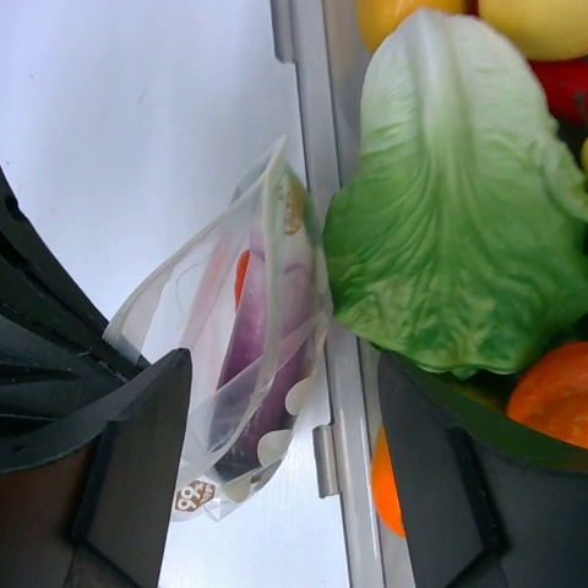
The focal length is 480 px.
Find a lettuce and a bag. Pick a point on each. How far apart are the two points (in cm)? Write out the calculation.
Lettuce: pixel (464, 233), depth ≈ 19.5 cm
Bag: pixel (241, 299), depth ≈ 17.7 cm
Gap across the image ≈ 9.3 cm
Depth gap = 19.5 − 17.7 = 1.8 cm
Total distance = √(gap across the image² + depth gap²) = √(9.3² + 1.8²) = 9.5 cm
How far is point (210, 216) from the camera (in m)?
0.360
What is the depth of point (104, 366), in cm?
14.1
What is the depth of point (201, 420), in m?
0.182
